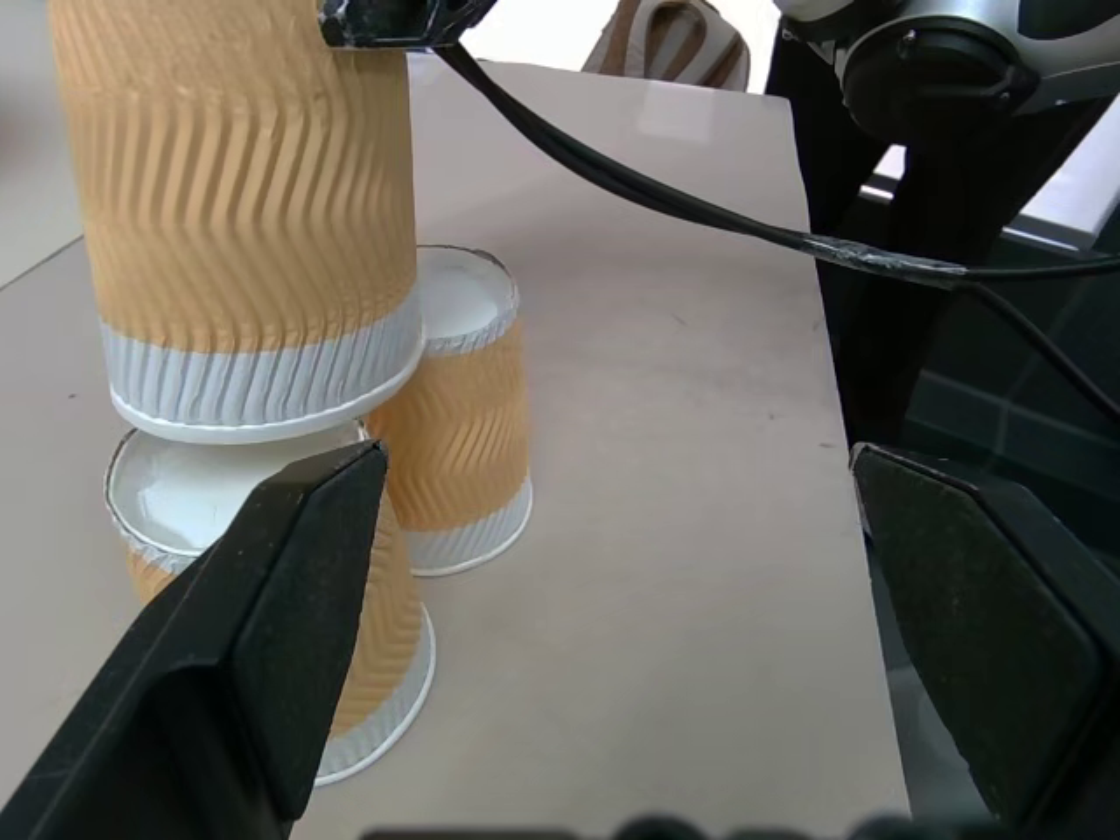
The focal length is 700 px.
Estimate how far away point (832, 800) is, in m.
0.176
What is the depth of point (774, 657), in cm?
20.6
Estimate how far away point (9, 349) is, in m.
0.291
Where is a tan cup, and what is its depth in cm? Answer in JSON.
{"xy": [242, 149], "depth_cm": 10.9}
